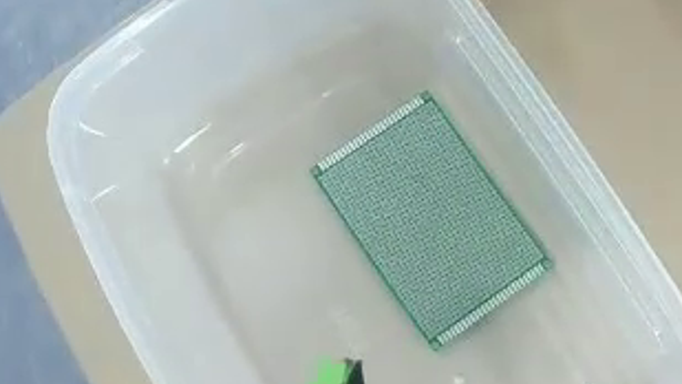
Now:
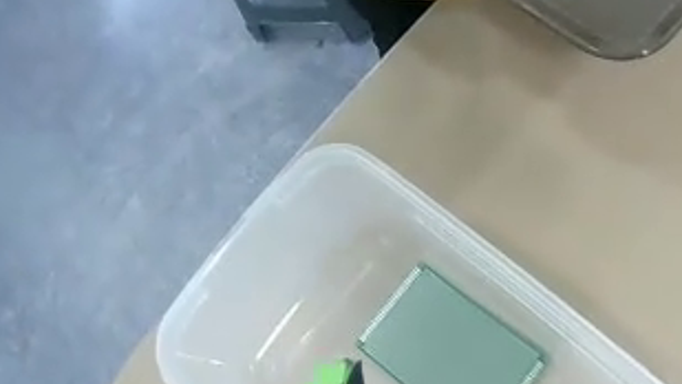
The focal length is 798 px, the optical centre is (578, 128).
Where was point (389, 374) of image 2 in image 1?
[343, 221]
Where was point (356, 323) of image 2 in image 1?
[319, 144]
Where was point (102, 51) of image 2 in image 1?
out of view
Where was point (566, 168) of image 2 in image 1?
[641, 37]
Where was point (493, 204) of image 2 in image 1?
[540, 49]
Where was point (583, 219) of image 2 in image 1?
[645, 106]
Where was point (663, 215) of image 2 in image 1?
out of view
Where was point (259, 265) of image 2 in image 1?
[222, 33]
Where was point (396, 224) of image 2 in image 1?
[413, 33]
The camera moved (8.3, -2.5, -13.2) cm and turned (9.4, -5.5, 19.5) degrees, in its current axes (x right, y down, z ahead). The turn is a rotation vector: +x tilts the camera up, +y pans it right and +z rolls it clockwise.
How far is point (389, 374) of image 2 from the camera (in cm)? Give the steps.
In image 1: (343, 221)
Lens distortion: too large to triangulate
Depth ≈ 54.3 cm
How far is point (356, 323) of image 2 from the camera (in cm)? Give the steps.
In image 1: (319, 144)
Lens distortion: too large to triangulate
Depth ≈ 55.7 cm
